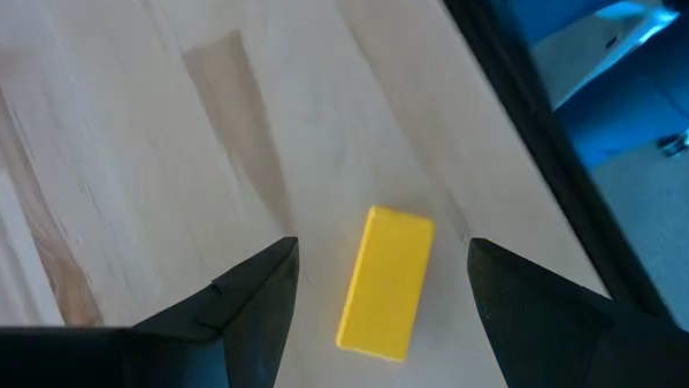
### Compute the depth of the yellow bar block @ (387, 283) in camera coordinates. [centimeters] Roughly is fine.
I'd say 15 centimeters.

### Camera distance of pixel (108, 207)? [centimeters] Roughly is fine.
I'd say 17 centimeters.

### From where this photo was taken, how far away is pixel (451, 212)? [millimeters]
172 millimeters from the camera.

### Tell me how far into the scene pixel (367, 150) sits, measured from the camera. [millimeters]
About 177 millimeters.

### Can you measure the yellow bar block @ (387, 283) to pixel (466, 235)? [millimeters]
approx 46 millimeters

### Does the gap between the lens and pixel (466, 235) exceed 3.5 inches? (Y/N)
Y

